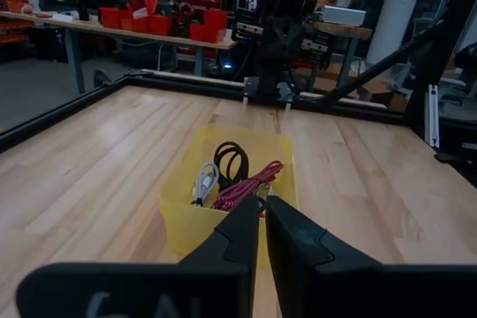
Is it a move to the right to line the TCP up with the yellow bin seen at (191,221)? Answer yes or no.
No.
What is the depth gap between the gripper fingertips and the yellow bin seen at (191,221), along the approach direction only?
About 0.124 m along the axis.
